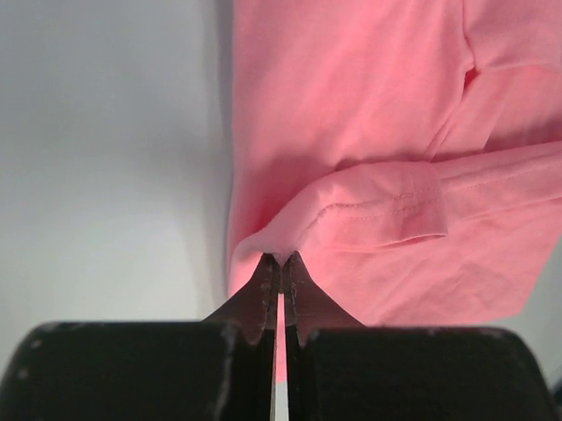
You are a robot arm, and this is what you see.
**Question:** Which object has the greater depth, the spot at (267, 254) or the spot at (498, 392)?
**Answer:** Given the spot at (267, 254) and the spot at (498, 392), the farther one from the lens is the spot at (267, 254).

**Question:** Is the camera more than 20 cm away from the spot at (508, 14)? Reply YES or NO.
**Answer:** NO

**Question:** Measure how far the spot at (9, 260) and the spot at (218, 240) are from each other. Roughly is fine.
**Answer:** The direct distance between the spot at (9, 260) and the spot at (218, 240) works out to 9 cm.

**Question:** I'm trying to figure out if the spot at (218, 240) or the spot at (270, 82) is closer to the camera. Which?
**Answer:** Between the spot at (218, 240) and the spot at (270, 82), the lens is nearest to the spot at (270, 82).

**Question:** please estimate depth for the spot at (338, 88)
Roughly is fine.
**Answer:** The spot at (338, 88) sits 14 cm from the camera.

**Question:** Depth reading at the spot at (9, 260)? Roughly is fine.
**Answer:** From where the picture was taken, the spot at (9, 260) is about 15 cm away.

